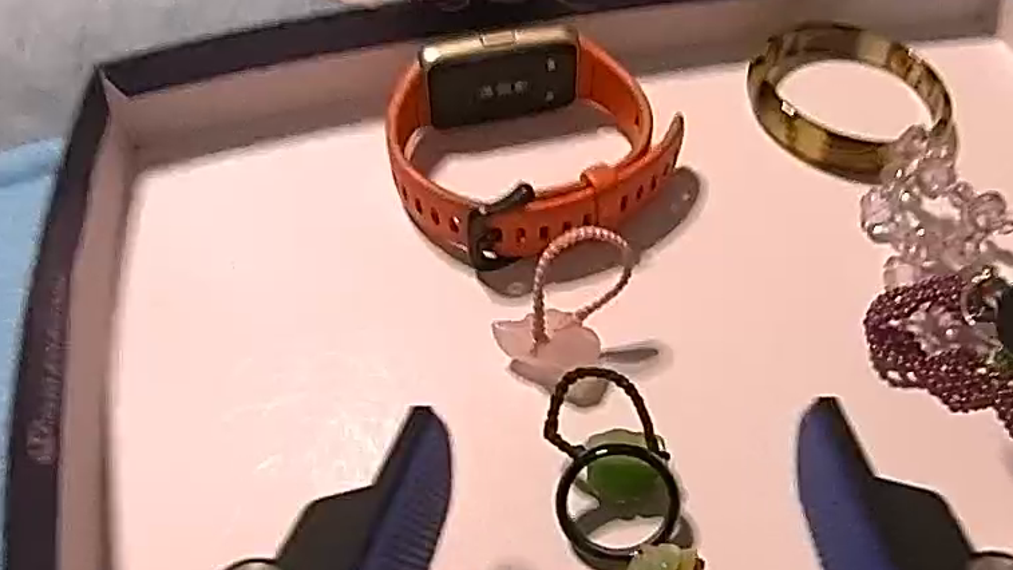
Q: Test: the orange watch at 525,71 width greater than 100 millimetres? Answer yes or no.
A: No.
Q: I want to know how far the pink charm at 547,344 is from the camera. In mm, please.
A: 163
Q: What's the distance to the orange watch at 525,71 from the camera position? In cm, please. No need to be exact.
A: 21
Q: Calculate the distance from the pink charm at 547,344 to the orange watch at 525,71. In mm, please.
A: 81
